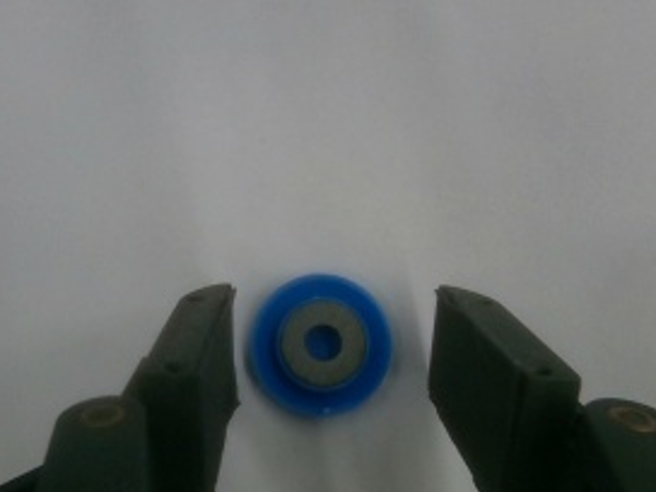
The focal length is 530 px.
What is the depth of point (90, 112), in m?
0.120
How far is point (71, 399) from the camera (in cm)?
11.2
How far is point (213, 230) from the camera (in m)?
0.117
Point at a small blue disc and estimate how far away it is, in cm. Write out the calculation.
Position in the image: (319, 346)
Opposite edges: (270, 395), (370, 294)
Span in pixels = sqrt((370 - 270)**2 + (395 - 294)**2) = 142 px
Real span ~ 3.0 cm
Depth = focal length * real span / span in pixels = 530 * 3.0 / 142 = 11.2 cm
